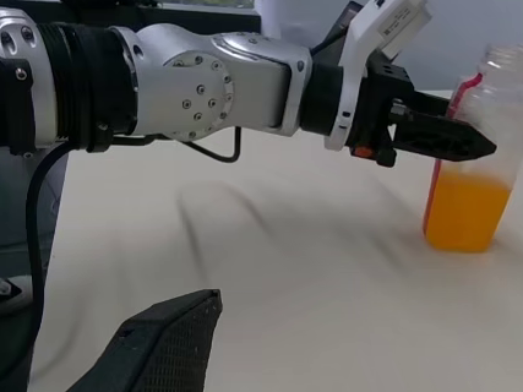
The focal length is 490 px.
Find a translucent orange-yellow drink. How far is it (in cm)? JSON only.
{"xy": [467, 202], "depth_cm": 37.3}
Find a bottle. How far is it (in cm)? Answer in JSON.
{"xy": [496, 99], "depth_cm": 32.6}
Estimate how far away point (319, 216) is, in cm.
42.3
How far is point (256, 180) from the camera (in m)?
0.46
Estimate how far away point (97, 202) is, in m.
0.41
